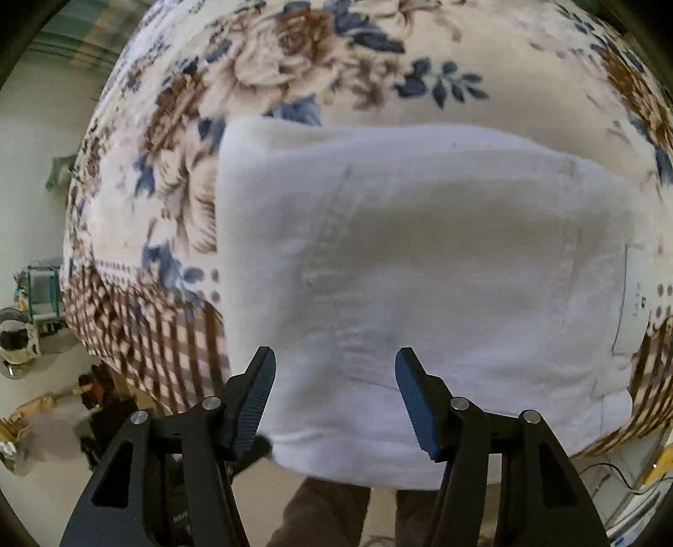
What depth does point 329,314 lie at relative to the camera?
18.9cm

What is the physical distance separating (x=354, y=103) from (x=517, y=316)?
214 millimetres

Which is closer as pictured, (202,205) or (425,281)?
(425,281)

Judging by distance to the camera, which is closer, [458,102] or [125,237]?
[458,102]

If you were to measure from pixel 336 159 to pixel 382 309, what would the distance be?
11.0 cm

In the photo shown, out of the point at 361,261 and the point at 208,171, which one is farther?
the point at 208,171

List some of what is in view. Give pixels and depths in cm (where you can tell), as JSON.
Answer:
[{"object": "white pants", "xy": [420, 274], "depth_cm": 16.4}, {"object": "floral blanket", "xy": [319, 63], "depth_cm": 19.9}, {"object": "metal cart", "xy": [40, 294]}]

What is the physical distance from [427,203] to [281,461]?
0.255 metres

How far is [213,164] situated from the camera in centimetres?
24.0

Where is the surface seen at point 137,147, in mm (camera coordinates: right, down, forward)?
(-361, -250, 319)

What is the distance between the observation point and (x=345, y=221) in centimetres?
17.3

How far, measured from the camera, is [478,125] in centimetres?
15.4

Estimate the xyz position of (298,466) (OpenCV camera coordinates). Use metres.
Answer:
(-0.035, 0.171, 0.200)

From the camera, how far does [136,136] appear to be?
1.071 feet

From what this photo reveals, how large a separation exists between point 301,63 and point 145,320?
0.385 m

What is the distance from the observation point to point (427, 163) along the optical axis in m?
0.150

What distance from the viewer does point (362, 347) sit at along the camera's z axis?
0.182 m

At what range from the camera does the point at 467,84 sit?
15.3cm
